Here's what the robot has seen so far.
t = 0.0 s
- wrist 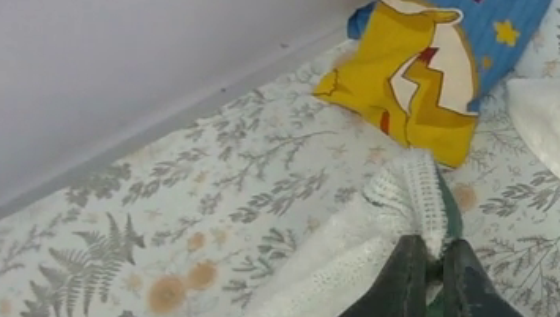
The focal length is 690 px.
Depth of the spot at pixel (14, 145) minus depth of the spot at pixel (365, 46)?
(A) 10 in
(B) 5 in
(B)
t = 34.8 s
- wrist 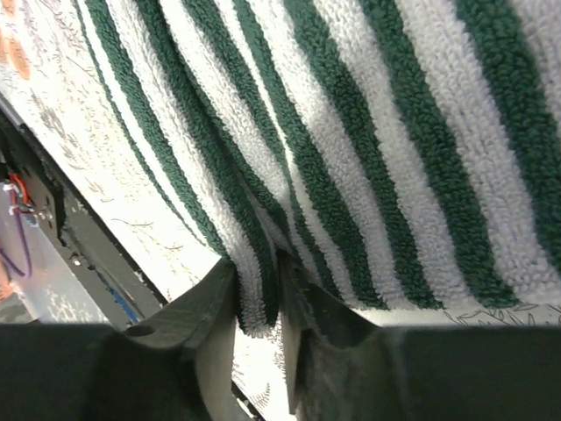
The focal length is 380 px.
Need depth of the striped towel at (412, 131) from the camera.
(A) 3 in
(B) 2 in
(A)
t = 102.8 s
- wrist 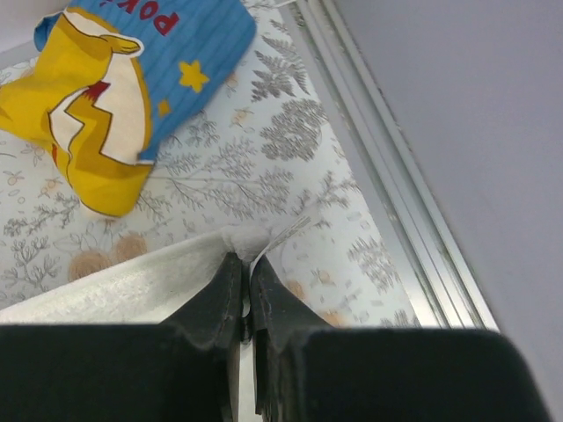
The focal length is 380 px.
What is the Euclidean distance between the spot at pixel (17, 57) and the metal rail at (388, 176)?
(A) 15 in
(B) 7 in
(A)
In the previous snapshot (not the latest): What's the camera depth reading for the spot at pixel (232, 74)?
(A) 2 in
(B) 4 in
(B)
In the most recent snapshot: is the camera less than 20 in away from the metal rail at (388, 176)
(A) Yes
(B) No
(A)
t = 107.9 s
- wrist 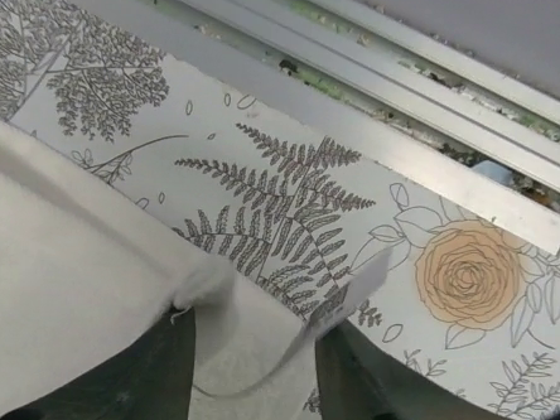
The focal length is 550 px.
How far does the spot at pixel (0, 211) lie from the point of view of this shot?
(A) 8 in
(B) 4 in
(A)
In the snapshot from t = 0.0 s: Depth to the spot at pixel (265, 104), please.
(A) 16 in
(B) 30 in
(B)
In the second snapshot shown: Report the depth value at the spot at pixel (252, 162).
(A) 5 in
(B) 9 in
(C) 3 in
(A)
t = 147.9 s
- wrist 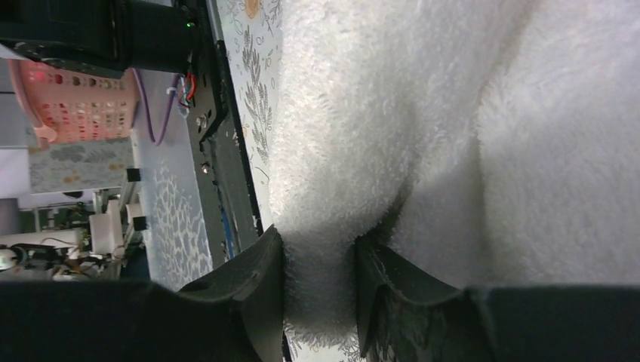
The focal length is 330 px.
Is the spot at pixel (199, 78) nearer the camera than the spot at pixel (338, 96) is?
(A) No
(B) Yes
(A)
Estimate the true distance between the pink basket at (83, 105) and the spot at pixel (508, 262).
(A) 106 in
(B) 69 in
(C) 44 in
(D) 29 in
(D)
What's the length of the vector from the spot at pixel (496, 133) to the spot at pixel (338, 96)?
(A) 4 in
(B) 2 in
(B)
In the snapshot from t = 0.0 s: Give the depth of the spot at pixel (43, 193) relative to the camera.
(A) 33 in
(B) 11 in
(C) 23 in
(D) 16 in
(A)
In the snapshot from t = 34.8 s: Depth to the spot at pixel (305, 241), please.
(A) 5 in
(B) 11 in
(A)
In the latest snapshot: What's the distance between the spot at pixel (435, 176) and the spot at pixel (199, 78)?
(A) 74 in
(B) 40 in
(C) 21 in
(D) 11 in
(D)
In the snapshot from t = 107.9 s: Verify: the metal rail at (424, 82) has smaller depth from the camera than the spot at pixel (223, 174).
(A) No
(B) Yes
(A)
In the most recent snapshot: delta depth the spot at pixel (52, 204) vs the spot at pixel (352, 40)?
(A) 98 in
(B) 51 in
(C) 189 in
(A)
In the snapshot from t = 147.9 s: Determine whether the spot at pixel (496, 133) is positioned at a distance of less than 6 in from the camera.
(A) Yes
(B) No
(A)
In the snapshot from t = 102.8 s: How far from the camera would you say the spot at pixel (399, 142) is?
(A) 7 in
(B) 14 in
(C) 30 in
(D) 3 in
(B)
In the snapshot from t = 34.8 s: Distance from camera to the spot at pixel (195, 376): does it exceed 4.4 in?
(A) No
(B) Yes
(A)
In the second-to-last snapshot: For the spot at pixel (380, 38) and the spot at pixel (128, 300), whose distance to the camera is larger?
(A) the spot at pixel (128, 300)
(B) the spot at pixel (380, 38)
(B)
